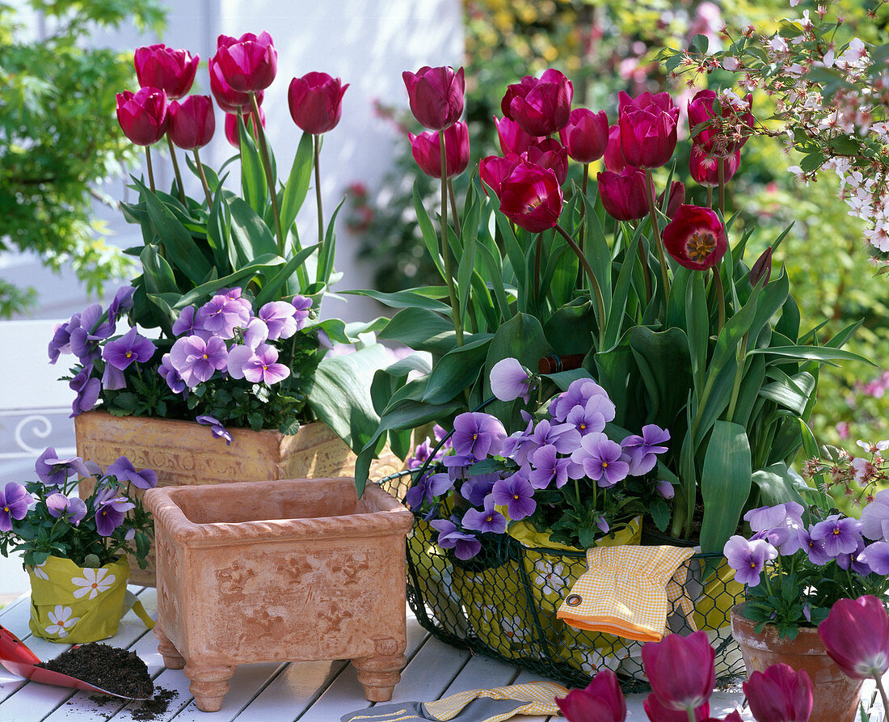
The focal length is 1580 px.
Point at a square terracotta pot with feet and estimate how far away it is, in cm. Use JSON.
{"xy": [278, 580], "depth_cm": 139.0}
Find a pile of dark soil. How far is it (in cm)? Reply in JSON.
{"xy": [105, 669], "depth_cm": 144.2}
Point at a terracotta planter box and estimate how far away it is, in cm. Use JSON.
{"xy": [215, 456], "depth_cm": 163.7}
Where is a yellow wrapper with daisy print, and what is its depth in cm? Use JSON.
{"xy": [77, 600], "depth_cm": 153.9}
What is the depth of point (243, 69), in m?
1.60
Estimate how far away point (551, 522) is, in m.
1.40
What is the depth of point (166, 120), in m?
1.65
